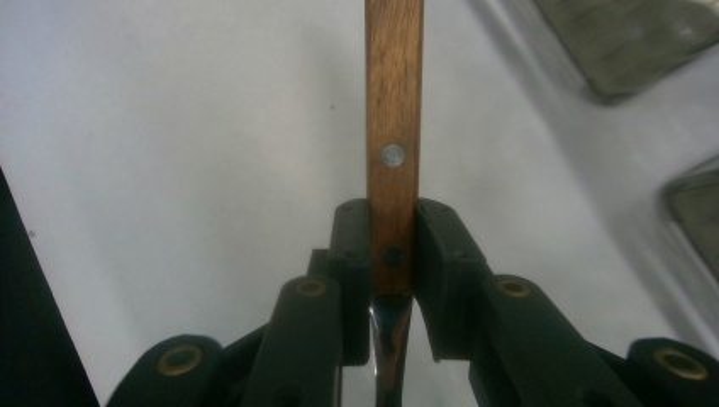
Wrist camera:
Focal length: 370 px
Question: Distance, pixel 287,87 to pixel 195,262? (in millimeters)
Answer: It's about 87 millimeters.

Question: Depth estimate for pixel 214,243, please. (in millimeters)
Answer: Pixel 214,243 sits about 159 millimeters away.

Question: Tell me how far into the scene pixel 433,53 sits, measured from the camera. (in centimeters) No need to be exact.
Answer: Depth: 16 centimeters.

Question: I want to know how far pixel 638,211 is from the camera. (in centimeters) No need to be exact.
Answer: About 15 centimeters.

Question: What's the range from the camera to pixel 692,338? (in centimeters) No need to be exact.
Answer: Roughly 14 centimeters.

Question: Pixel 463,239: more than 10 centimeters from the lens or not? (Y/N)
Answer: N

